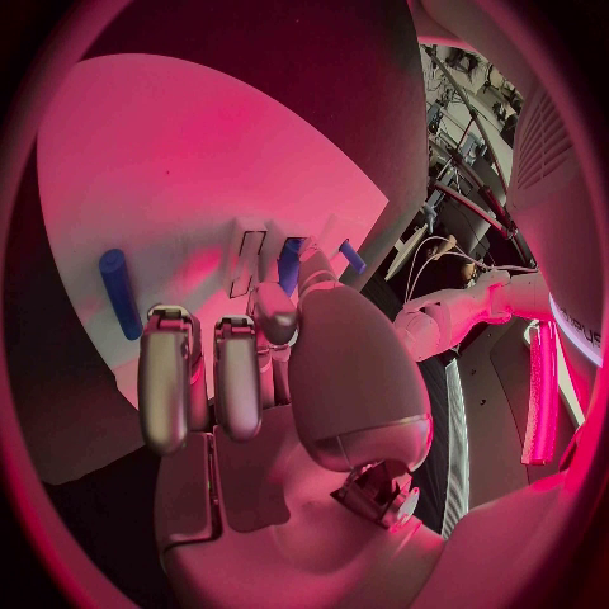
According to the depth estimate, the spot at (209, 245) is 3.9in from the camera.
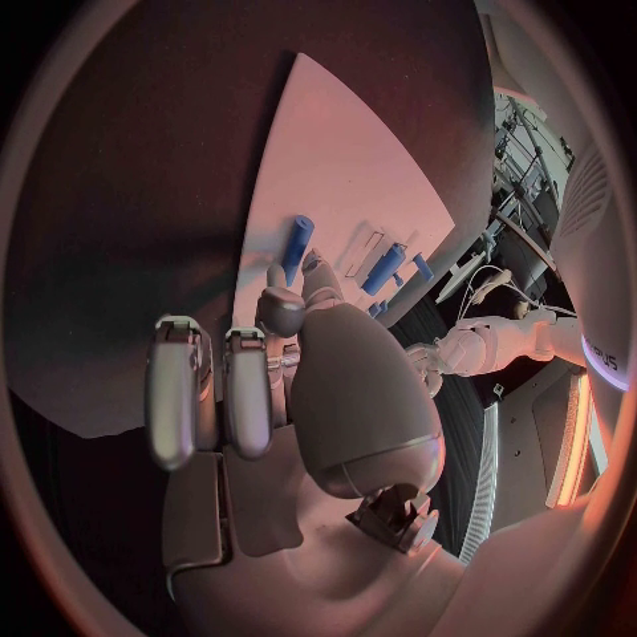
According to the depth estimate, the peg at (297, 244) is 4.5in from the camera.
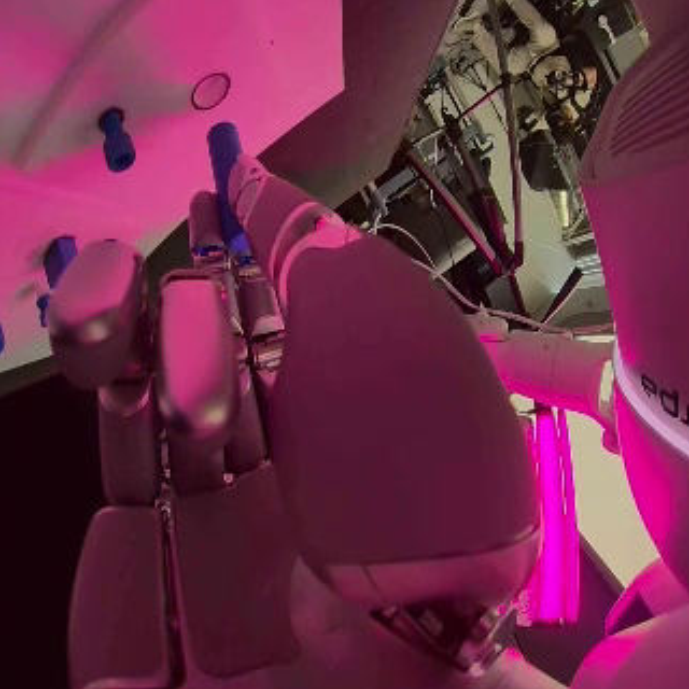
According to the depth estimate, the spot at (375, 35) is 6.1in from the camera.
